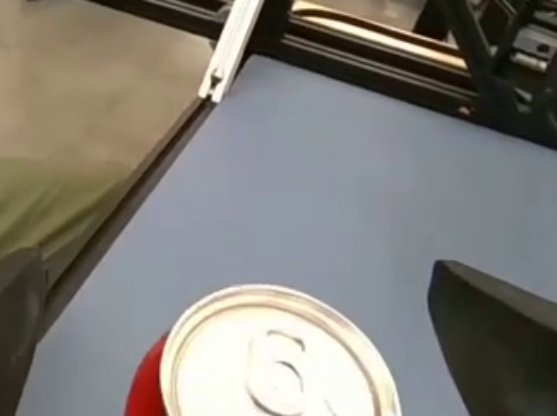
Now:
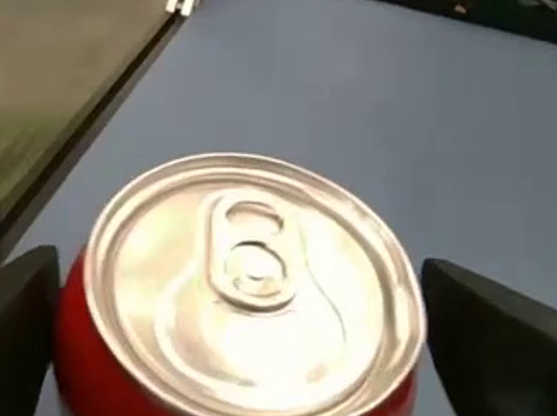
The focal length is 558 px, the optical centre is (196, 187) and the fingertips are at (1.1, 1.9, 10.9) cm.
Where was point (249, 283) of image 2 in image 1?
[275, 394]
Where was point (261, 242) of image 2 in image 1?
[288, 362]
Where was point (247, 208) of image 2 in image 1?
[281, 331]
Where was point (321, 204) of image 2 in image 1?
[337, 335]
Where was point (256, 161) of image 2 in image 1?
[290, 295]
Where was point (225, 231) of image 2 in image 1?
[263, 348]
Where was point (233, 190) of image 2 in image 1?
[272, 315]
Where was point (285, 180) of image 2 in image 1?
[311, 312]
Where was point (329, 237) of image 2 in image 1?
[341, 360]
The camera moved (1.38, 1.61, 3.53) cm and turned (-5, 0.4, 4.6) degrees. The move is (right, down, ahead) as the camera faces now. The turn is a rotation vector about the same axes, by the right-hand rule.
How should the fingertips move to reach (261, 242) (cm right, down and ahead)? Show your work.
Match in image 1: (288, 362)
Lens distortion: small
Without the rotation = (288, 362) rotated by (5, -0.4, -4.6) degrees = (293, 302)
Shift in y = 302 − 242 = 60 px
Pixels from centre = 302 − 187 = 115 px
Depth = (focal length × move down − pixels from centre × move ahead) / shift = (558 × 1.61 − 115 × 3.53) / 60 = (898.38 − 405.95) / 60 = 492.43 / 60 = 8.2 cm
Right of the camera = (x − centre x) × depth / focal length = (261 − 196) × 8.2 / 558 = 1.0 cm
Down from the camera = (y − centre y) × depth / focal length = (242 − 187) × 8.2 / 558 = 0.8 cm
From the fingertips = (right, down, depth) − fingertips = (1.0, 0.8, 8.2) − (1.1, 1.9, 10.9) = (-0.1, -1.1, -2.7) cm
Would the fingertips close on that exact spot? no
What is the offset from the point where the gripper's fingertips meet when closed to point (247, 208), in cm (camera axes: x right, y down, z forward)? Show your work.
Match in image 1: (281, 331)
Lens distortion: small
Without the rotation = (281, 331) rotated by (5, -0.4, -4.6) degrees = (285, 273)
Shift in y = 273 − 208 = 65 px
Pixels from centre = 273 − 187 = 86 px
Depth = (focal length × move down − pixels from centre × move ahead) / shift = (558 × 1.61 − 86 × 3.53) / 65 = (898.38 − 303.58) / 65 = 594.8 / 65 = 9.2 cm
Right of the camera = (x − centre x) × depth / focal length = (247 − 196) × 9.2 / 558 = 0.8 cm
Down from the camera = (y − centre y) × depth / focal length = (208 − 187) × 9.2 / 558 = 0.3 cm
From the fingertips = (right, down, depth) − fingertips = (0.8, 0.3, 9.2) − (1.1, 1.9, 10.9) = (-0.3, -1.6, -1.7) cm
Would the fingertips close on that exact spot? no
